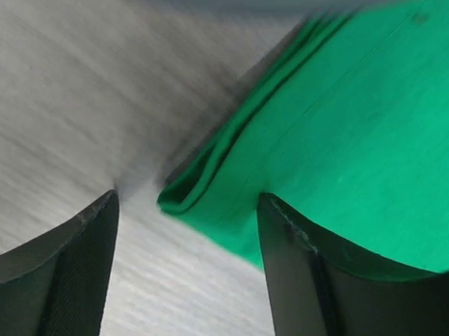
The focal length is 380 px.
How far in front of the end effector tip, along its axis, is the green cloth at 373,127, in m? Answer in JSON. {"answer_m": 0.018}
